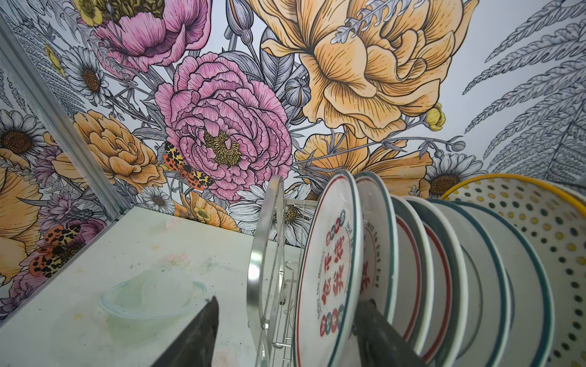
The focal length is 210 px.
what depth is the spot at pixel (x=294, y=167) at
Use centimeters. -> It's 50.0 cm away.
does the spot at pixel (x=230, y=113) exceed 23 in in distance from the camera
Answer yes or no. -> no
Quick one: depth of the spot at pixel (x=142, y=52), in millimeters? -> 423 mm or so.
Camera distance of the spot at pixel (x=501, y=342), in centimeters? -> The spot at pixel (x=501, y=342) sits about 13.6 cm away.
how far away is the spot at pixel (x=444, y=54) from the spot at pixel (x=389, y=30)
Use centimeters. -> I'd say 9.1 cm.
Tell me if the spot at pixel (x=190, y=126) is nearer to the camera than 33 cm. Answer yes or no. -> no
